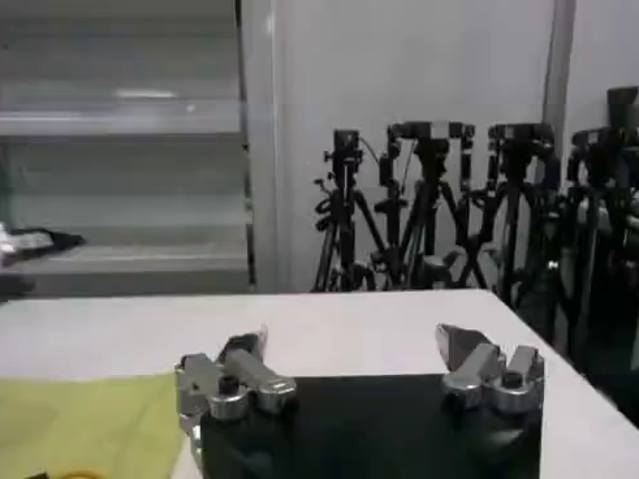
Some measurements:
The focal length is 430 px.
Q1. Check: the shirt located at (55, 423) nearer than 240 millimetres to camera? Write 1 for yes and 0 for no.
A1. 0

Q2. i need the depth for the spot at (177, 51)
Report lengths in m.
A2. The depth is 1.489 metres.

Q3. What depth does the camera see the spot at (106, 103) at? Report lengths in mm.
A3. Depth: 1516 millimetres.

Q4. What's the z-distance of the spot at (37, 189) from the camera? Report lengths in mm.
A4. Close to 1537 millimetres.

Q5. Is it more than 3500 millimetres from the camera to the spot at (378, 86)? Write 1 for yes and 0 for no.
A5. 0

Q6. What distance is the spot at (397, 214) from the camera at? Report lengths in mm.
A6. About 1253 millimetres.

